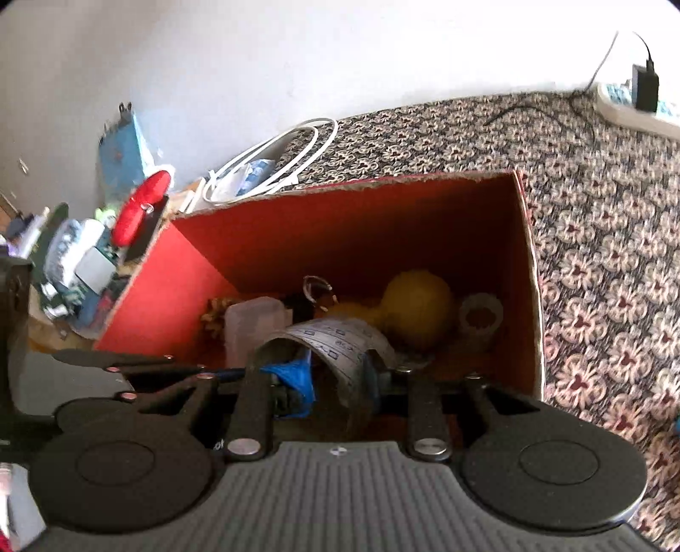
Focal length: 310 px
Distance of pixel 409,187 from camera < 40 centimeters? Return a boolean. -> true
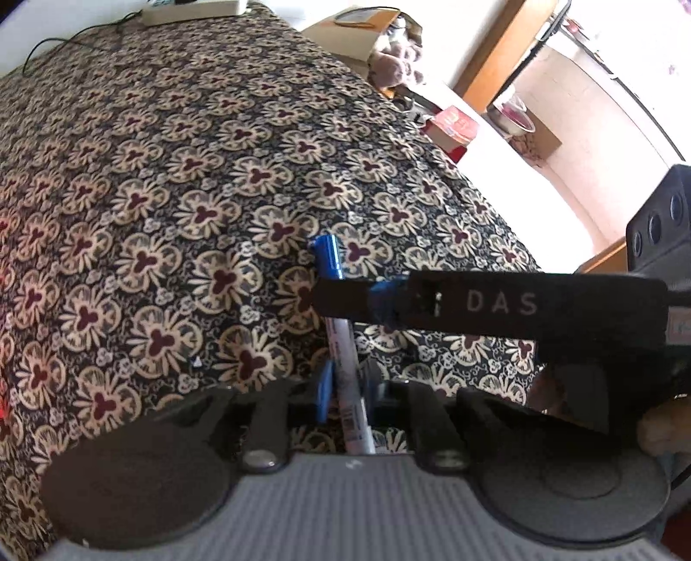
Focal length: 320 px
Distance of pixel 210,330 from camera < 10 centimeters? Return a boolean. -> false
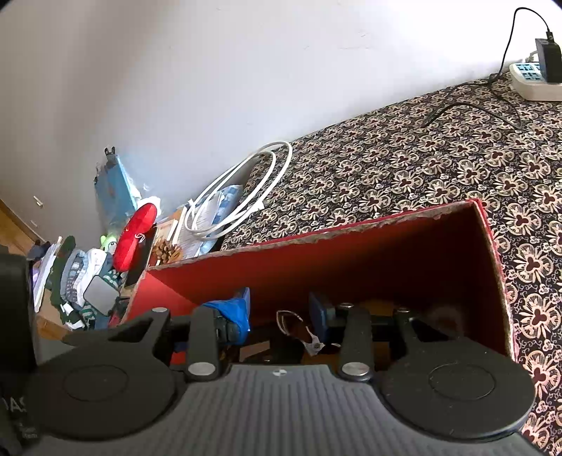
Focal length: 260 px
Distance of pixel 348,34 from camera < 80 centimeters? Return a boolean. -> true
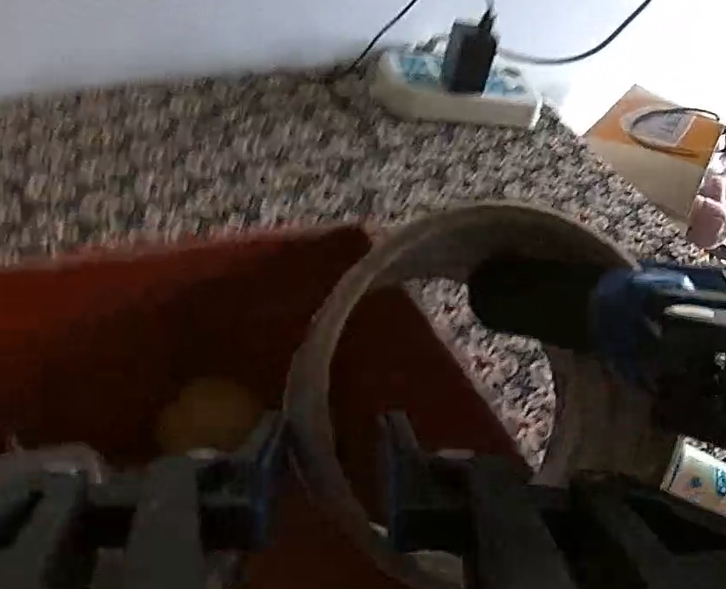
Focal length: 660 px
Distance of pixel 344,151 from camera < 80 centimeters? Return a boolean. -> true
